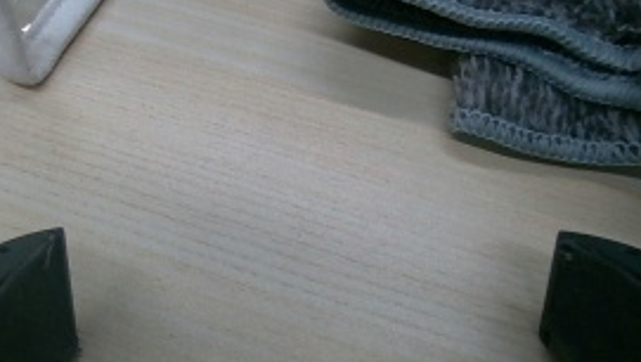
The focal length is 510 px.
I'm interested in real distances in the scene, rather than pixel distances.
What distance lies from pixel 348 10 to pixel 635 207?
0.257 ft

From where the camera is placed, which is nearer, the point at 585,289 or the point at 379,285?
the point at 585,289

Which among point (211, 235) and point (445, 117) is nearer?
point (211, 235)

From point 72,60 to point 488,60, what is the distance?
102 mm

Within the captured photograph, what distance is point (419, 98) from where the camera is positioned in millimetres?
132

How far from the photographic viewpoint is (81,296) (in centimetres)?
9.7

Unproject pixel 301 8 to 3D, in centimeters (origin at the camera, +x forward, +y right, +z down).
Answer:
(14.6, -0.6, -4.8)

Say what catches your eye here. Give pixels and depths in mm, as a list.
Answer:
- grey cloth [590, 27]: 121 mm

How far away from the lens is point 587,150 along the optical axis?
12.0cm

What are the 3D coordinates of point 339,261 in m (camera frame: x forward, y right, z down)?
(0.107, 0.004, 0.017)

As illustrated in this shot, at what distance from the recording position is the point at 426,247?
0.11 meters

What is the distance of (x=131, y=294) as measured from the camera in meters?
0.10

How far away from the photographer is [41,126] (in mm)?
117

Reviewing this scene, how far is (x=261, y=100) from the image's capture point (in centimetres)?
12.7

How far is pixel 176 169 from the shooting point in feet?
0.38

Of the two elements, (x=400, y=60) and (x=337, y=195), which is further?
(x=400, y=60)

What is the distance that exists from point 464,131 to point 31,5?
0.12 meters
